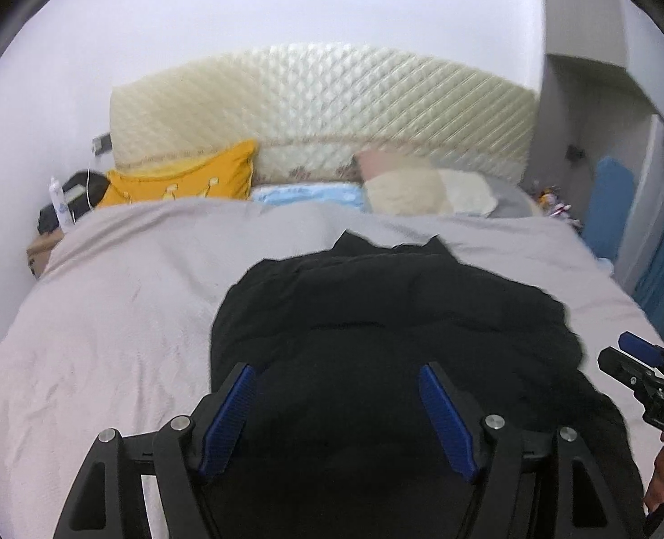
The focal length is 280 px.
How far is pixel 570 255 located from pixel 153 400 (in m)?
0.970

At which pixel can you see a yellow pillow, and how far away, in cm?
(185, 177), 78.9 cm

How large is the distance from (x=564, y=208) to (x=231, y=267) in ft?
5.040

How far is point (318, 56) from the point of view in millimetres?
735

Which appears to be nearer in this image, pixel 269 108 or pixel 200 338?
pixel 200 338

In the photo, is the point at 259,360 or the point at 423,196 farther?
the point at 423,196

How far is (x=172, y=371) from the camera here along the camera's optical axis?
32.0cm

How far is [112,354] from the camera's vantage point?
33.0 centimetres

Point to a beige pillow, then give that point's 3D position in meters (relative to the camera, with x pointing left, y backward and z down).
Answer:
(415, 190), at (-0.235, -0.741, -0.228)

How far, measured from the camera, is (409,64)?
0.748 metres

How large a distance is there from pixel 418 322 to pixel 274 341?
15.2 centimetres

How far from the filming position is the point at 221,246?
0.556 meters

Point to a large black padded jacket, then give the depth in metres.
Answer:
(388, 312), 0.284 metres

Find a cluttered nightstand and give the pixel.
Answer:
(68, 204)

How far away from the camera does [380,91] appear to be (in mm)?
810

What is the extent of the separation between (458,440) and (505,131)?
1.220 meters

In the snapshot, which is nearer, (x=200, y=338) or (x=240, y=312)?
(x=240, y=312)

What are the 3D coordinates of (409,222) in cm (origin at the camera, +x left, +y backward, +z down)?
(-18.3, -63.9, -11.4)

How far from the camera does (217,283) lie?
0.465 metres

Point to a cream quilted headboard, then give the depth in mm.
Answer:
(325, 109), 845 mm

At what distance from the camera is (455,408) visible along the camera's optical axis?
0.079 m

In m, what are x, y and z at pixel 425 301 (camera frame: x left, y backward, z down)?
(-0.103, -0.292, 0.035)

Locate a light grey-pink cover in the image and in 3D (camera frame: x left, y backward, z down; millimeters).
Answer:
(117,303), at (422, -420, 56)
